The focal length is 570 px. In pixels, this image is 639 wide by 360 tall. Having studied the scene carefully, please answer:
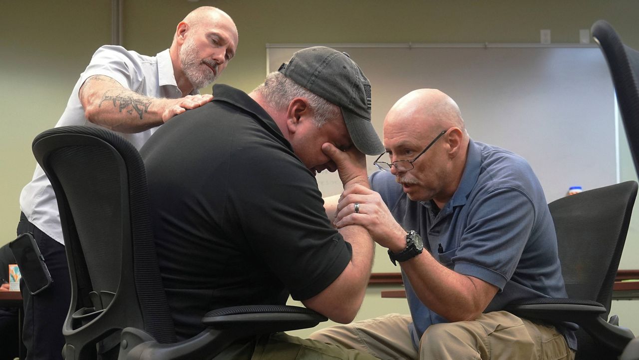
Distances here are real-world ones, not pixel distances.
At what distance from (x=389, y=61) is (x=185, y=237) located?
11.9 ft

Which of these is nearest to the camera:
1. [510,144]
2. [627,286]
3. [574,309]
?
[574,309]

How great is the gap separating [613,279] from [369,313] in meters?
2.72

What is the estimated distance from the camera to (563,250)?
6.18 feet

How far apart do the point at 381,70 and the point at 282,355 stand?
358cm

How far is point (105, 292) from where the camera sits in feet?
3.77

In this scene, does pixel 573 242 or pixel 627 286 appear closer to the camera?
pixel 573 242

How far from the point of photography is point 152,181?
1166 millimetres

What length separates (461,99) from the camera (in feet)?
14.8

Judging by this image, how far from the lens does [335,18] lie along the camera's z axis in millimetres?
4566

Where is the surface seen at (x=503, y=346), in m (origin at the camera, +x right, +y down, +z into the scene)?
(0.48, 0.43, 1.50)

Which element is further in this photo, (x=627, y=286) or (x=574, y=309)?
(x=627, y=286)

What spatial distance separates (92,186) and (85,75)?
0.94m

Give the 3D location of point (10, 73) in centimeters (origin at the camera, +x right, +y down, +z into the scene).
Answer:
(-238, -82, 441)

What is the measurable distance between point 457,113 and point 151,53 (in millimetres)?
3229

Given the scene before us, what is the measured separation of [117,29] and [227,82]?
3.09ft

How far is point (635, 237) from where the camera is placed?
179 inches

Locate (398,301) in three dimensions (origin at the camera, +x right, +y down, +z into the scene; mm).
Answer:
(596, 918, 4320)

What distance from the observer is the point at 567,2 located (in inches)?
185

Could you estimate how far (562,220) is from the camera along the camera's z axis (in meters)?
1.94

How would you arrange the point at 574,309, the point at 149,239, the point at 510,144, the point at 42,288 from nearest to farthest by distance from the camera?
the point at 149,239, the point at 574,309, the point at 42,288, the point at 510,144

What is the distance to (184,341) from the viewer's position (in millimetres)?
1071

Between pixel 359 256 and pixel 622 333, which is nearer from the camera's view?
pixel 359 256
